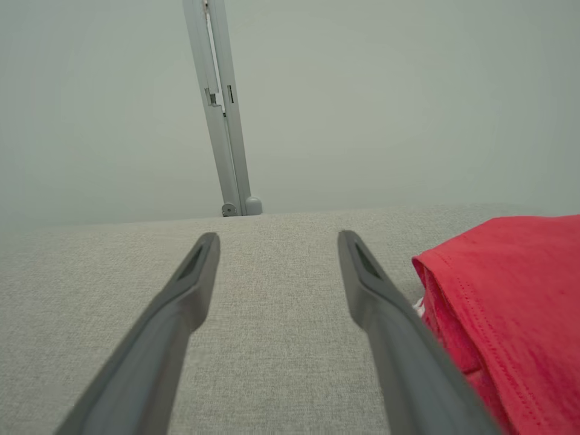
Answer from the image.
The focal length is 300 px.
Input: Estimate the camera's range to the grey post at (222, 121).
A) 1.318 meters
B) 2.691 meters
C) 0.316 meters
D) 0.645 meters
Output: D
Input: What depth would a depth sensor at the camera report for the surface at (562, 270)?
A) 0.182 meters
B) 0.506 meters
C) 0.303 meters
D) 0.109 meters
Output: A
Input: How much more distant from the viewpoint is the surface at (392, 156) than the surface at (377, 20)?
A) 0.554 meters
B) 0.131 meters
C) 1.139 meters
D) 0.269 meters
Output: B
